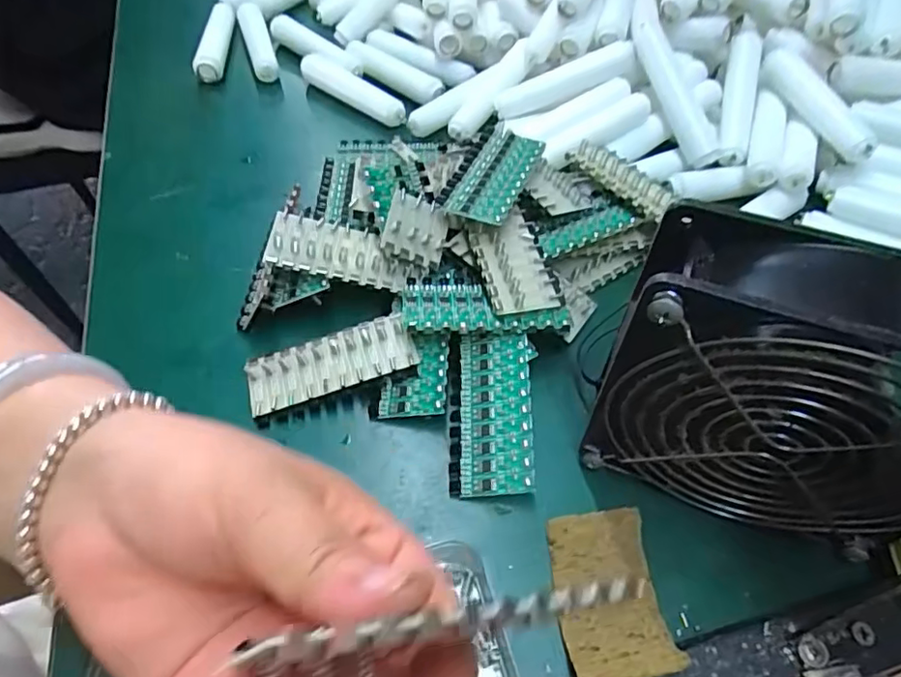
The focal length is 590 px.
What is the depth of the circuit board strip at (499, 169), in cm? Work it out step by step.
Opposite edges: (525, 137), (468, 219)
Actual span ~ 5.1 cm
Span in the image = sqrt((525 - 468)**2 + (219 - 137)**2) = 100 px
Depth = focal length * actual span / span in the image = 590 * 5.1 / 100 = 30.1 cm
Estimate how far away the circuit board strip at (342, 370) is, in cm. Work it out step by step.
Opposite edges: (248, 392), (411, 336)
Actual span ~ 8.1 cm
Span in the image = sqrt((411 - 248)**2 + (392 - 336)**2) = 172 px
Depth = focal length * actual span / span in the image = 590 * 8.1 / 172 = 27.8 cm
